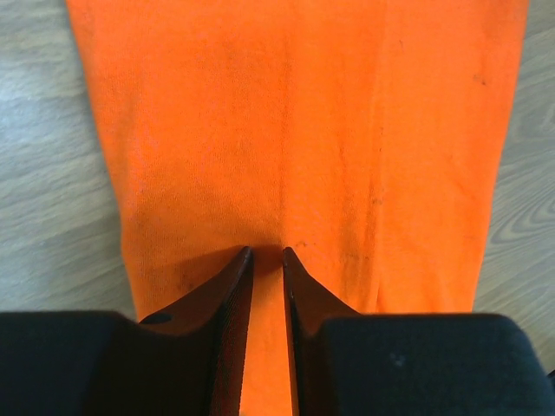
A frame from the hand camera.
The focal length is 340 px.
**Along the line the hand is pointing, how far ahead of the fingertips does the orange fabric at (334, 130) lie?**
roughly 4.7 centimeters

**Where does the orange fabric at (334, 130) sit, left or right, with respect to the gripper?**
right

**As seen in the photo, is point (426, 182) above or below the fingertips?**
above

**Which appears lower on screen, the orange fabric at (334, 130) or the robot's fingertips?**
the robot's fingertips

